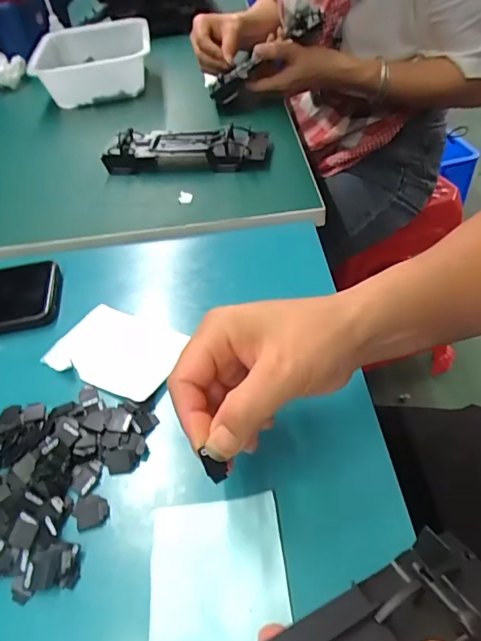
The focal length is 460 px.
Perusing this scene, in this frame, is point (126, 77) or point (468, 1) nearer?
point (468, 1)

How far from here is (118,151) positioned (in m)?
0.538

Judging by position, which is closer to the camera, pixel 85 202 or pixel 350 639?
pixel 350 639

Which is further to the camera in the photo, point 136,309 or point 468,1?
point 468,1

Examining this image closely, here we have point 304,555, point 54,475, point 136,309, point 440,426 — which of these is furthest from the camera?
point 440,426

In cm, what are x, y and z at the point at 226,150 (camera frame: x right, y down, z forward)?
(-1.6, -19.3, 52.6)

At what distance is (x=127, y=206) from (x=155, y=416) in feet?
0.901

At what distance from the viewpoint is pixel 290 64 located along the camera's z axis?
0.608 metres

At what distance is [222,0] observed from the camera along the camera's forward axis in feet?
5.995

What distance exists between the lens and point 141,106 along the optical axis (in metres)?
0.707

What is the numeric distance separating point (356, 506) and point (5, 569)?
0.198 m

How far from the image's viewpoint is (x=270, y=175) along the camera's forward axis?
1.676 ft

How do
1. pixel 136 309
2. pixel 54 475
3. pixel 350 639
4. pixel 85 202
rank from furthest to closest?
1. pixel 85 202
2. pixel 136 309
3. pixel 54 475
4. pixel 350 639

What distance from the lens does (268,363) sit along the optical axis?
228 mm

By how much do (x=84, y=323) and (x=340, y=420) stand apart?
0.220 meters

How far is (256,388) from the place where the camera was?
22.5cm

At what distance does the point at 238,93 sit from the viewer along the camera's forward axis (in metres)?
0.643

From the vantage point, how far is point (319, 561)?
0.243m

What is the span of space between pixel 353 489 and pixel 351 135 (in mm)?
665

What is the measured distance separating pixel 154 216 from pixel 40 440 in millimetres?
261

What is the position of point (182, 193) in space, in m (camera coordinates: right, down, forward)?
(-0.062, -0.136, 0.496)

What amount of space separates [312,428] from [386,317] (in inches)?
3.50

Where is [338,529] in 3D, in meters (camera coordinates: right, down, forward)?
(0.053, 0.113, 0.251)
